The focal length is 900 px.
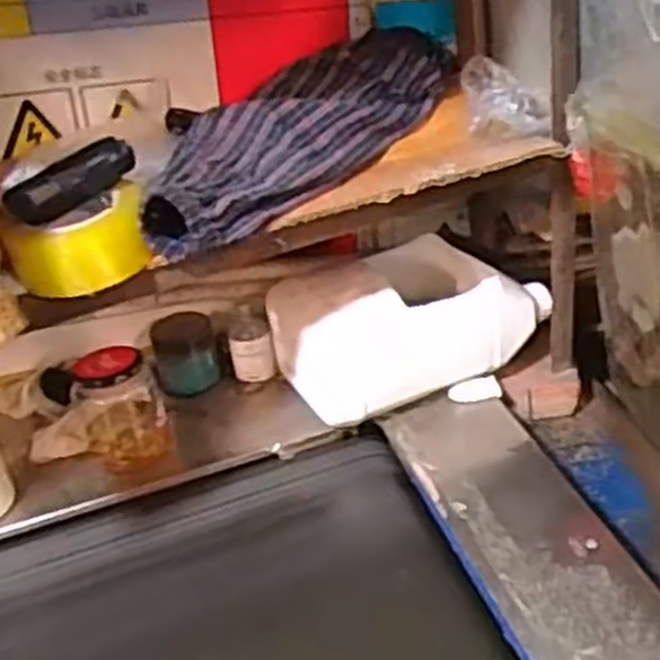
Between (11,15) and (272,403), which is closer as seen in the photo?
(11,15)

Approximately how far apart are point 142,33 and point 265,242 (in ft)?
0.972

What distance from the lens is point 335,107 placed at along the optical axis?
88.8 cm

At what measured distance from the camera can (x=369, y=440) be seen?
0.971 metres

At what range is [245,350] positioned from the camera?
106.6 centimetres

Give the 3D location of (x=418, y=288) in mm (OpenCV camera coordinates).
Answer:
(105, -50, 1062)

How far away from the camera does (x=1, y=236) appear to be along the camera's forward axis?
0.778 metres

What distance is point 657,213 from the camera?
0.741 meters

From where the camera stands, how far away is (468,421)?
95.4 cm

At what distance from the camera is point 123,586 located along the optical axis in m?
0.831

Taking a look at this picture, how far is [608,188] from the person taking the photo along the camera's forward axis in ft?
2.781

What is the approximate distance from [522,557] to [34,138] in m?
0.644

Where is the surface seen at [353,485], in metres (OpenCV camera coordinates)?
(0.025, 0.161, 0.929)

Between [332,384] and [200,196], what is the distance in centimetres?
27.2

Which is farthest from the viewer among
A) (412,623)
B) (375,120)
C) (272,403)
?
(272,403)

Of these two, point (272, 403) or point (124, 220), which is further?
point (272, 403)

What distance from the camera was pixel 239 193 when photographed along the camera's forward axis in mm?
788

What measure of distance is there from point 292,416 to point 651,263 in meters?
0.447

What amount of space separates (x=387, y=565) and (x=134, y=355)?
33.8cm

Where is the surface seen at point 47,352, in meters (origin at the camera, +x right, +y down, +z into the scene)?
(-0.322, 0.026, 1.063)

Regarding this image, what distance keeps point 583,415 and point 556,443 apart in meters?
0.066

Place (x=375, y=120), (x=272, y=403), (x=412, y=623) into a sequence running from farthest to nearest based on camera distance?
(x=272, y=403), (x=375, y=120), (x=412, y=623)
